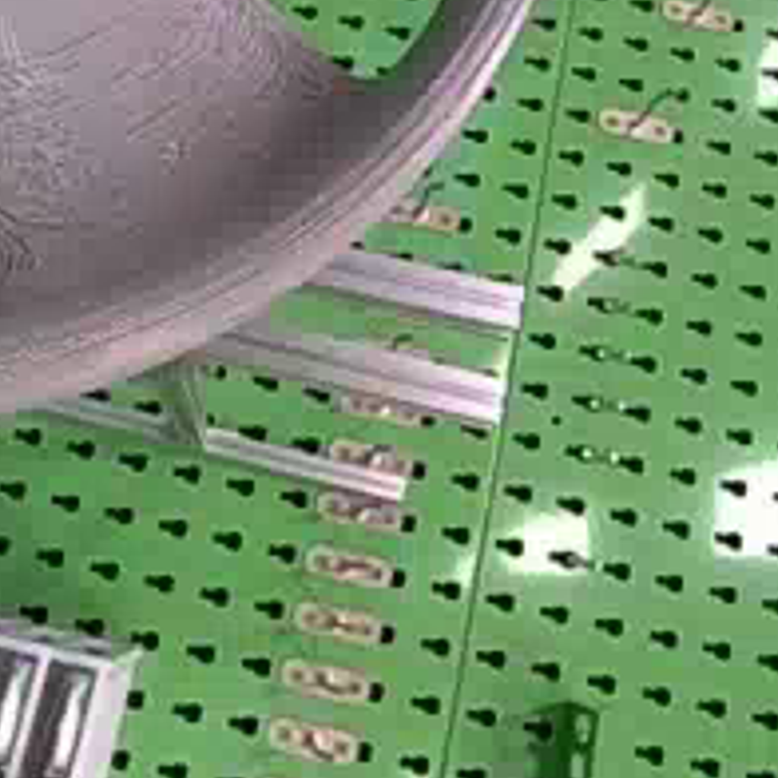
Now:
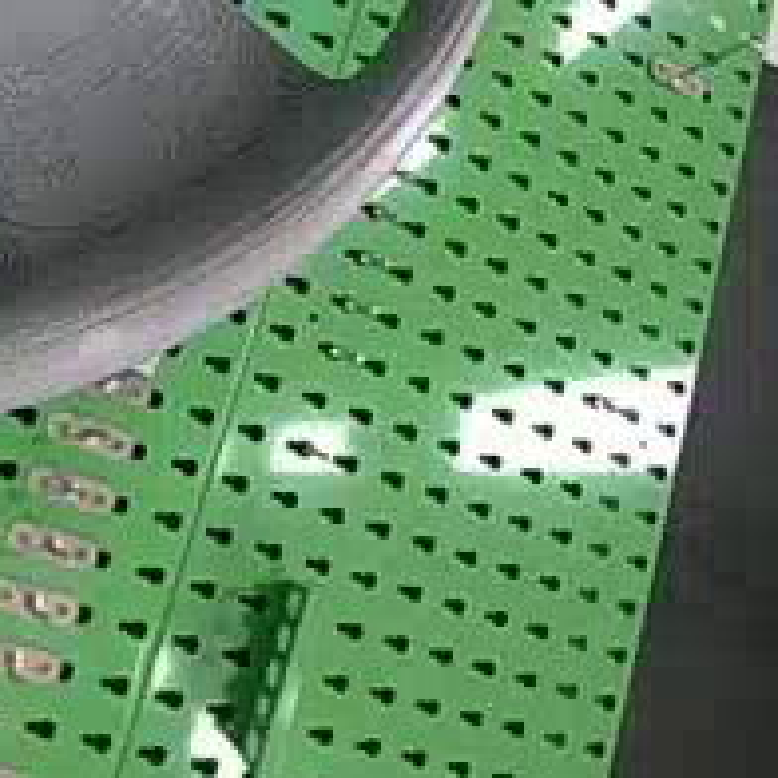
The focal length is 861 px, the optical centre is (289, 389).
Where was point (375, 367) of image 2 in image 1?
[631, 464]
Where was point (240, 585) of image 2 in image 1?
[520, 710]
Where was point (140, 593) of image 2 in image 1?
[418, 724]
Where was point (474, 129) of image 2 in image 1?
[696, 202]
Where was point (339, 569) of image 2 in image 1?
[626, 686]
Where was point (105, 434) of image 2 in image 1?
[364, 565]
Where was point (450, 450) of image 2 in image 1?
[731, 544]
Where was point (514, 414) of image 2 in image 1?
out of view
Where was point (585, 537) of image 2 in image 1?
out of view
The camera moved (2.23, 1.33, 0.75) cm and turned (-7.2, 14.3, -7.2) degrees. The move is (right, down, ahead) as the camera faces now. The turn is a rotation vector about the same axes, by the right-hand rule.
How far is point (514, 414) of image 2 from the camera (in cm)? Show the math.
In image 1: out of view, so can't triangulate
Depth ≈ 89.7 cm
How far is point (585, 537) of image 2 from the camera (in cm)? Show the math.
In image 1: out of view, so can't triangulate
Depth ≈ 90.9 cm
